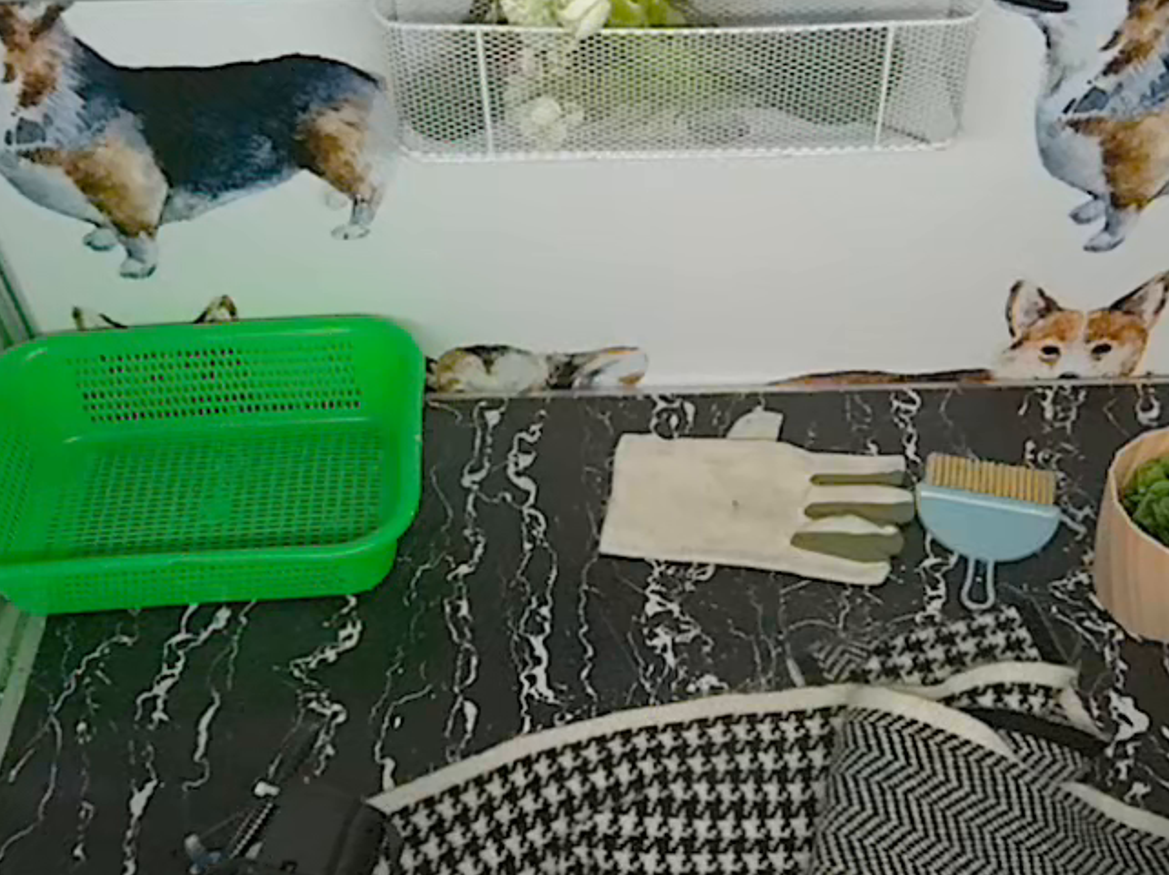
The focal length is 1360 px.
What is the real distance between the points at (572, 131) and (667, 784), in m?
0.460
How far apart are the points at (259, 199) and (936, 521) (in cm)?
62.2
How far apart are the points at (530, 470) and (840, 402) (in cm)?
29.0
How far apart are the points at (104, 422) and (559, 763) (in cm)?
54.1
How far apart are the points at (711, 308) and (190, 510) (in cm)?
48.8
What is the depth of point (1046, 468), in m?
1.187
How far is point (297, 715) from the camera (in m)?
1.032
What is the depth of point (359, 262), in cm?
115.5
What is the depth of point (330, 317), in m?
1.187
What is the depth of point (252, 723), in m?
1.028
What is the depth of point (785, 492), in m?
1.164
